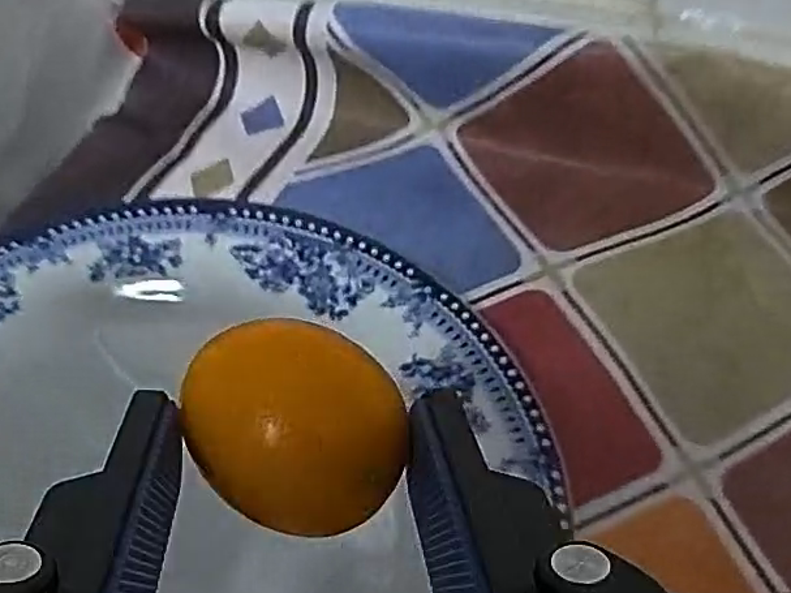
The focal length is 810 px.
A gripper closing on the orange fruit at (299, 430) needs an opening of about 3.7 cm.
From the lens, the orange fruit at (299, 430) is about 11.3 cm away.
